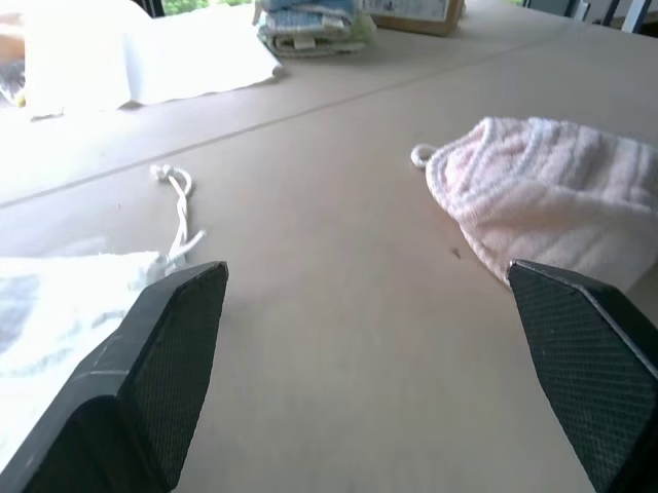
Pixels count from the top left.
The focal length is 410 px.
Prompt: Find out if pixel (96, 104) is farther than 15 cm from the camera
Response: Yes

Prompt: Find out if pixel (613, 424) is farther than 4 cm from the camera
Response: Yes

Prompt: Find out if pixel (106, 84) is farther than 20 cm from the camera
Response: Yes

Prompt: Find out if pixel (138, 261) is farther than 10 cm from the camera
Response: Yes

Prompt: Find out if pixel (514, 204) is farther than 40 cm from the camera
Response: No

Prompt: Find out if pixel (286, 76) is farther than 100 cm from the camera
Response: No

